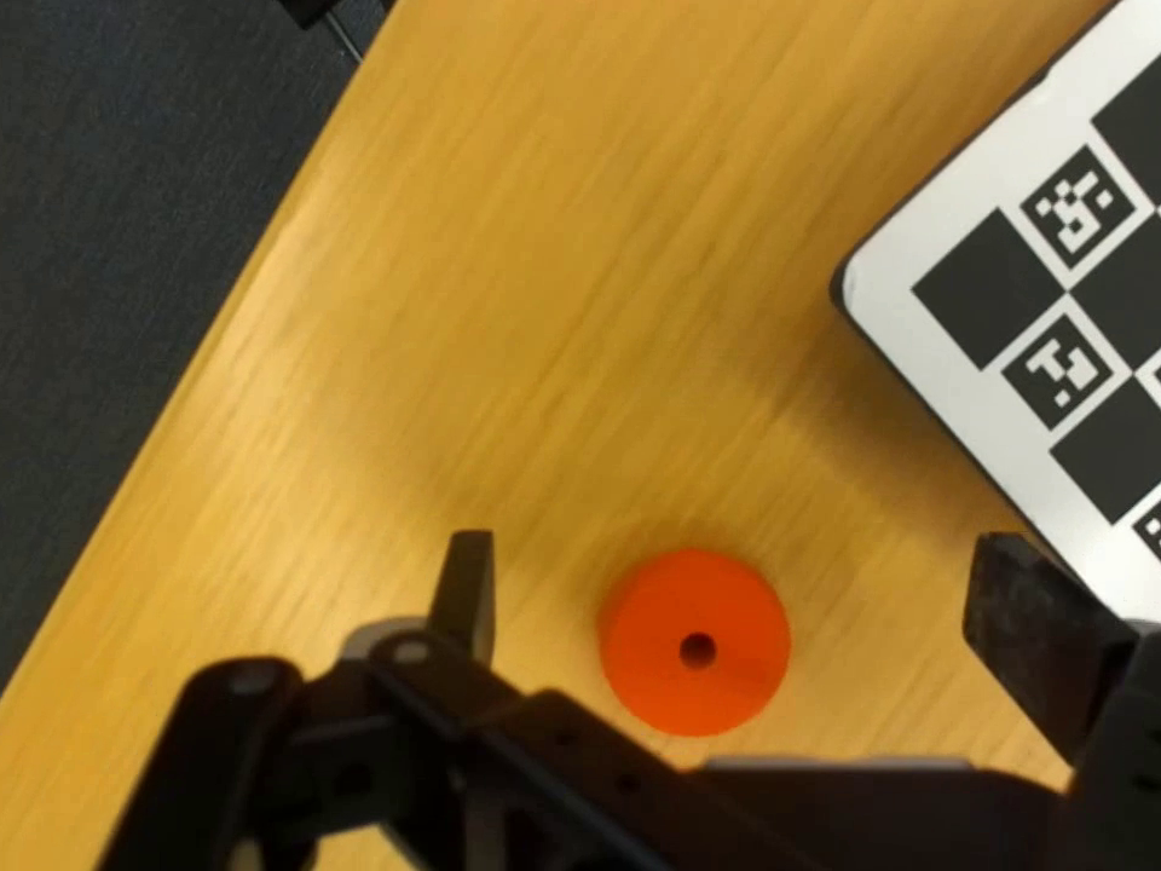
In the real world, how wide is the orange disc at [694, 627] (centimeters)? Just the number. 3.6
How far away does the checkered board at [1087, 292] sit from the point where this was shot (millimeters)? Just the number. 155
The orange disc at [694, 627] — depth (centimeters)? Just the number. 17.1
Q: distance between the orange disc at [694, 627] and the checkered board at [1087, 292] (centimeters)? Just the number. 9.2
